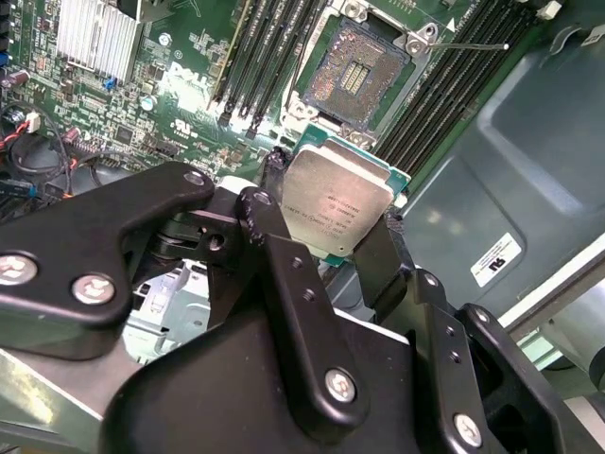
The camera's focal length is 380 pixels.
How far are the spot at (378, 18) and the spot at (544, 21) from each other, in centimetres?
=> It comes to 10.1 centimetres.
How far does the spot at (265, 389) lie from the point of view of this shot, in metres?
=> 0.063 metres.
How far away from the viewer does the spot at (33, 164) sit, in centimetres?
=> Estimated at 28.5 centimetres.
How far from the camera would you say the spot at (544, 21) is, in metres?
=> Maybe 0.226 metres.
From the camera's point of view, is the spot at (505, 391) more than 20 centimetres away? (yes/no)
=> no
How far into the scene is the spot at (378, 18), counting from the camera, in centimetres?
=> Depth: 23.1 centimetres.
